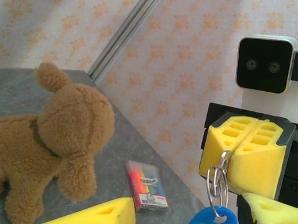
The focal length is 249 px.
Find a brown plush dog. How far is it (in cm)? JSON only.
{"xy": [50, 139], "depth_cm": 35.4}
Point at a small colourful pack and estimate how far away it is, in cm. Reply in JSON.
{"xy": [148, 185], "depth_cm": 62.9}
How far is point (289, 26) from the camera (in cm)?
68.7
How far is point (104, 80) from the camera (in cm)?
90.6
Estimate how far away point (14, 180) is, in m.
0.365
